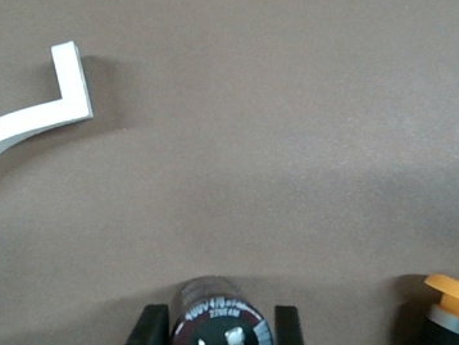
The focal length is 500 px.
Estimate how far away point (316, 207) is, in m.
0.19
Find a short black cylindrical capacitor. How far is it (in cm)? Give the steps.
Pixel: (222, 337)
Opposite edges: (172, 339), (271, 339)
Apparent size = 271 - 172 = 99 px
Real size ~ 2.9 cm
Depth = focal length * real size / apparent size = 500 * 2.9 / 99 = 14.6 cm
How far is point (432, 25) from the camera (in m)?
0.21
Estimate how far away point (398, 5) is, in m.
0.21
